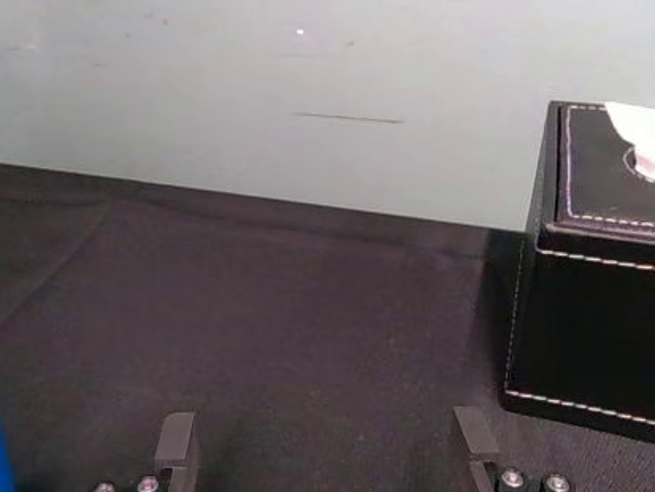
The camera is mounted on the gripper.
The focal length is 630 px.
Prompt: What's farther from the viewpoint: the surface at (528,26) or the surface at (524,321)?
Response: the surface at (528,26)

Prompt: Let me know how far beyond the surface at (284,359) the surface at (527,123) sits along the viewing direction.
Response: 12.2 inches

Prompt: Estimate the distance that separates the surface at (284,359) and the surface at (524,321).
Response: 4.5 inches

Prompt: Give an estimate of the distance between the surface at (111,208) and the surface at (455,213).
Response: 15.5 inches

Prompt: What's the distance between the surface at (527,123) and the surface at (206,440)?
Response: 18.6 inches

Prompt: Camera distance of the surface at (206,440)?
Response: 10.5 inches

Prompt: Which has the lower depth value, the surface at (455,213) or the surface at (111,208)?
Response: the surface at (111,208)

